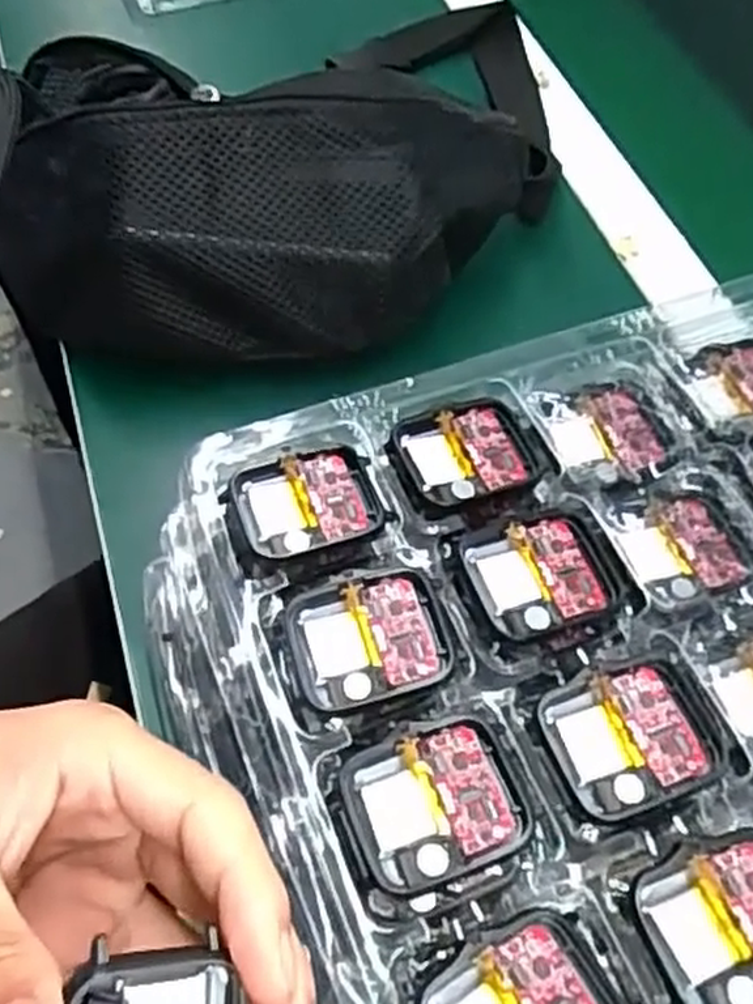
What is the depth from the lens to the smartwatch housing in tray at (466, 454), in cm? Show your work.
Edge pixels: (402, 475), (523, 440)
Real span across the view ≈ 4.1 cm
Span in pixels = √((523 − 402)² + (475 − 440)²) = 126 px
Focal length ≈ 910 px
Distance = focal length × real span ÷ span in pixels = 910 × 4.1 ÷ 126 = 29.6 cm
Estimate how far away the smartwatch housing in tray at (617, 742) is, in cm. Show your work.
Edge pixels: (592, 671), (659, 806)
Real span across the view ≈ 4.0 cm
Span in pixels = √((659 − 592)² + (806 − 671)²) = 151 px
Distance = focal length × real span ÷ span in pixels = 910 × 4.0 ÷ 151 = 24.1 cm
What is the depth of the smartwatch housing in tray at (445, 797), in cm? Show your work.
Edge pixels: (355, 838), (503, 777)
Real span across the view ≈ 4.1 cm
Span in pixels = √((503 − 355)² + (838 − 777)²) = 160 px
Distance = focal length × real span ÷ span in pixels = 910 × 4.1 ÷ 160 = 23.3 cm
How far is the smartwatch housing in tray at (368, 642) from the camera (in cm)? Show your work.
Edge pixels: (293, 661), (438, 618)
Real span across the view ≈ 4.3 cm
Span in pixels = √((438 − 293)² + (661 − 618)²) = 151 px
Distance = focal length × real span ÷ span in pixels = 910 × 4.3 ÷ 151 = 25.9 cm
